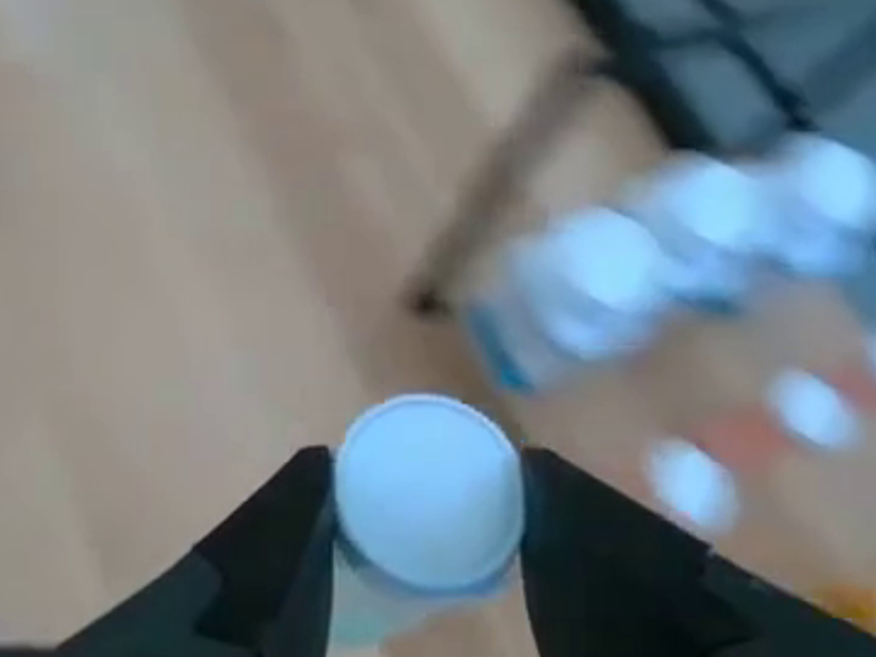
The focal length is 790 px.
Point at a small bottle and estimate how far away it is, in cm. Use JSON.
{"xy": [424, 497], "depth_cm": 10.0}
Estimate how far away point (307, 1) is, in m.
0.461
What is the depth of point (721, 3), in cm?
183.9
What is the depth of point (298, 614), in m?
0.074
